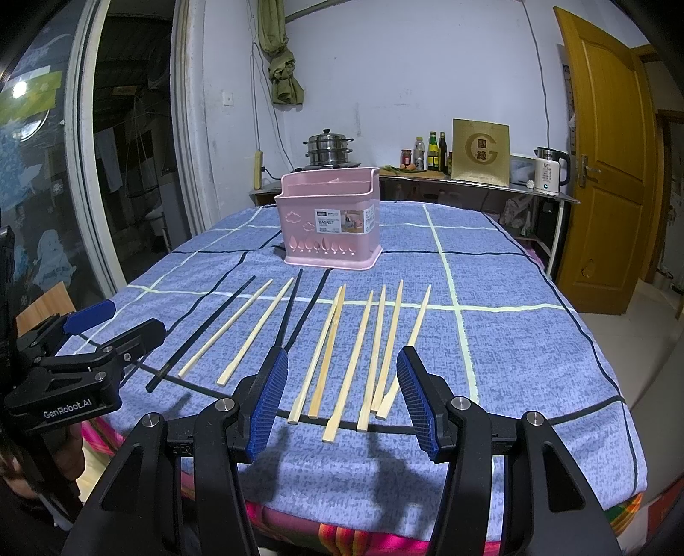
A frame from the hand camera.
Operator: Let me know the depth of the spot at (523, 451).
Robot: 5.1 cm.
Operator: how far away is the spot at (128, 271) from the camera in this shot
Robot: 226.0 cm.
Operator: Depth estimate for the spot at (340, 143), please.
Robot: 135.4 cm.
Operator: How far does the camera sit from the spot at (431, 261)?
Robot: 37.7 cm.
